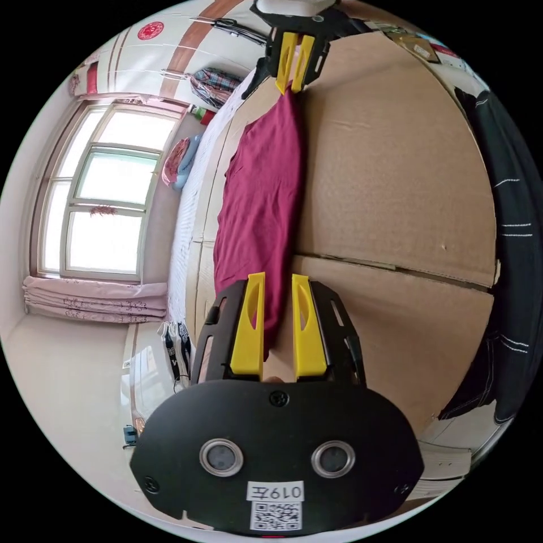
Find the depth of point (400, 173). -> 0.182 m
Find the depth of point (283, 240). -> 0.364 m
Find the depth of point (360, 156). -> 0.232 m
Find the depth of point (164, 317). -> 3.306 m
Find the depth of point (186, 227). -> 1.890 m
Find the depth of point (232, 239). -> 0.548 m
